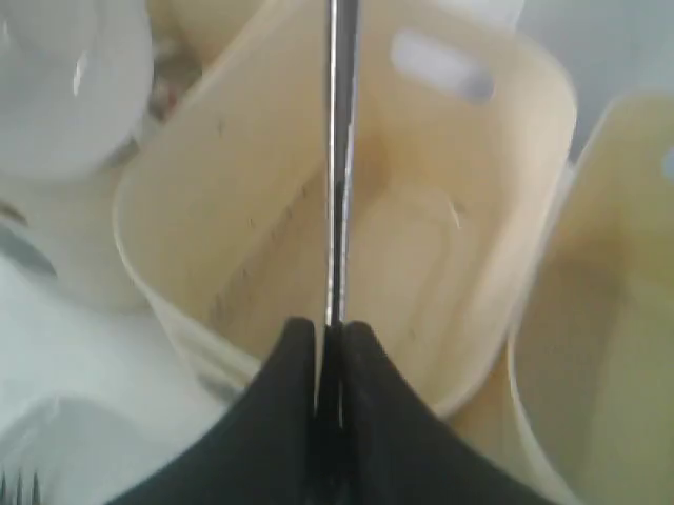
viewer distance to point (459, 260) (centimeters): 40.2
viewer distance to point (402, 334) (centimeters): 36.6
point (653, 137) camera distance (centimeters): 31.3
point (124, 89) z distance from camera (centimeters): 23.5
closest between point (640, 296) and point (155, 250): point (155, 250)
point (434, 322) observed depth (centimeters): 37.1
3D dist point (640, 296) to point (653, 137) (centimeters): 13.5
